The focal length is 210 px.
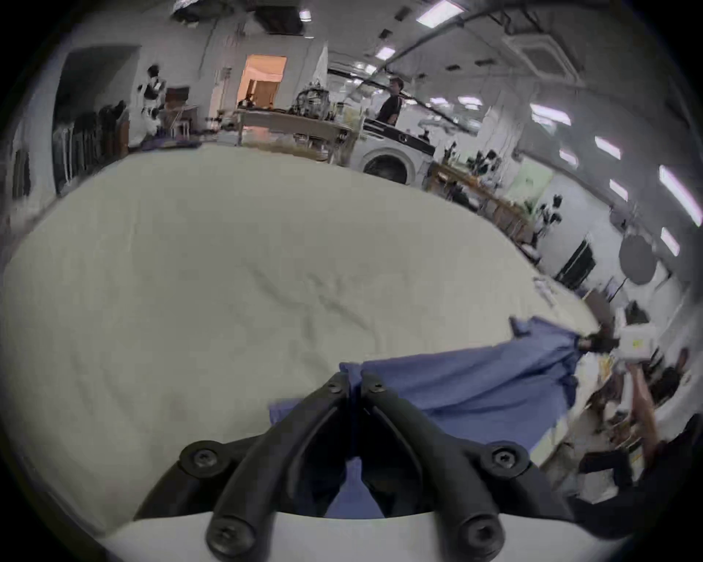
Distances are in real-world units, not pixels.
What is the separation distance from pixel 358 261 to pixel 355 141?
1.26 m

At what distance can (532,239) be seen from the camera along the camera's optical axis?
3.15 metres

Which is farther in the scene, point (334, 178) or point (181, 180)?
point (334, 178)

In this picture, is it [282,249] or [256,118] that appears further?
[256,118]

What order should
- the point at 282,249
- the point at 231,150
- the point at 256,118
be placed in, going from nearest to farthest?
the point at 282,249 < the point at 231,150 < the point at 256,118

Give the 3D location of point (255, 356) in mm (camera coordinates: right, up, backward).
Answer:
(-97, -76, -187)

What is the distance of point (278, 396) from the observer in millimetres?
168

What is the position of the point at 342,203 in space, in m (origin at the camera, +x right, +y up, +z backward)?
(-0.024, 0.209, -0.530)

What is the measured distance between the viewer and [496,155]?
10.424 feet

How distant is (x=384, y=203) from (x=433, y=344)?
0.50m

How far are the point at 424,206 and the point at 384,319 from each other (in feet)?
2.27

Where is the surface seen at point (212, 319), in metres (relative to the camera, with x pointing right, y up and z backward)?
(-0.153, -0.042, -0.193)

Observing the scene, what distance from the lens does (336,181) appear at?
664 millimetres

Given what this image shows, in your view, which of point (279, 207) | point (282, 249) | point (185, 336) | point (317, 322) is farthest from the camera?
point (279, 207)

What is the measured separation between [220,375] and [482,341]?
397 millimetres

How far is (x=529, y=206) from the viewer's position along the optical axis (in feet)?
9.72

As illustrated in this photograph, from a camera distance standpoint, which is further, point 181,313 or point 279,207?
point 279,207

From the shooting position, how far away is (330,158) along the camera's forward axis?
60.08 inches

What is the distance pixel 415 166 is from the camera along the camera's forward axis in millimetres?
1374

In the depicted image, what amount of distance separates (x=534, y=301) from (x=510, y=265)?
0.673ft

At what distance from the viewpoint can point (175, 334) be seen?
0.16 meters

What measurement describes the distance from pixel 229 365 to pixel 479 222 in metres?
1.29

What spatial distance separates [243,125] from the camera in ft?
3.69
